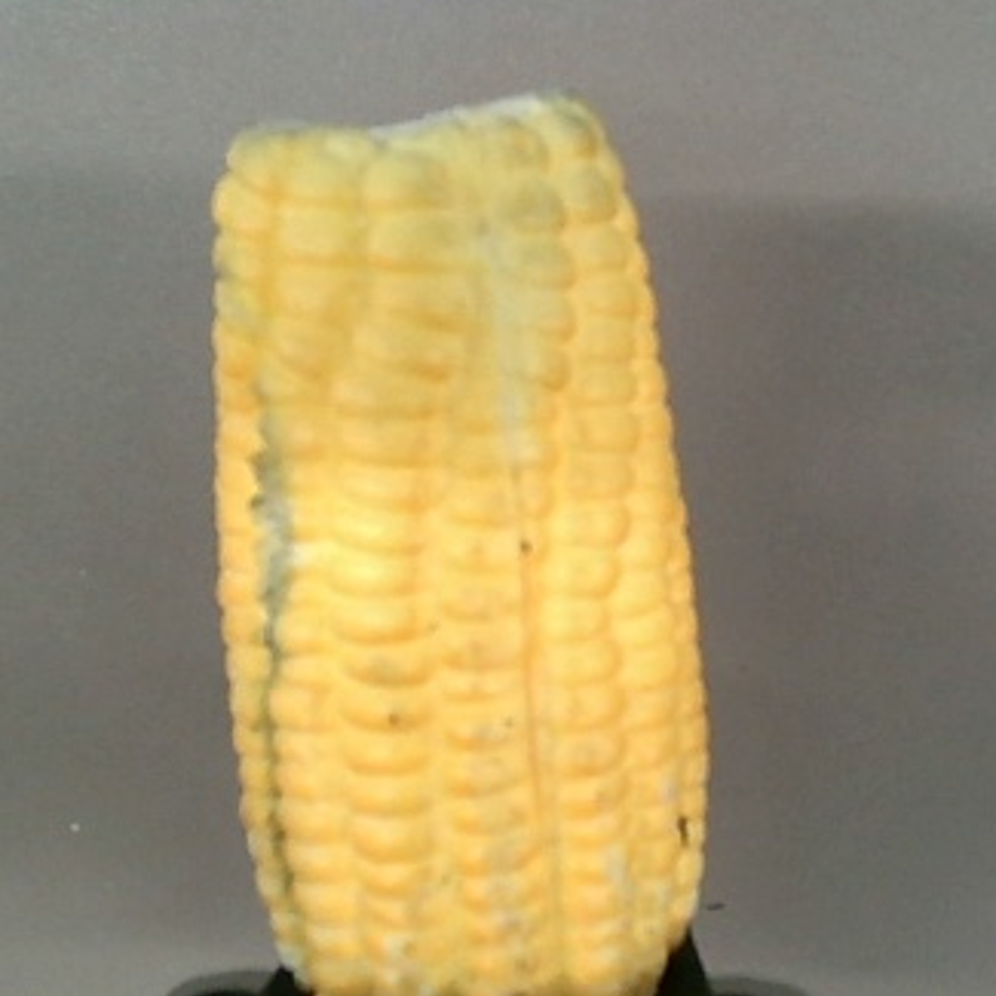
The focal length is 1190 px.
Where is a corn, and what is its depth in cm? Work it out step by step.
Pixel: (461, 617)
Endpoints: (230, 693), (696, 647)
Span in pixels = √((696 − 230)² + (693 − 647)²) = 468 px
Actual span ≈ 4.5 cm
Distance = focal length × actual span ÷ span in pixels = 1190 × 4.5 ÷ 468 = 11.4 cm
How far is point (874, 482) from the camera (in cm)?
22.2
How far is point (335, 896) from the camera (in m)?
0.114
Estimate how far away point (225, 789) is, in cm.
24.3
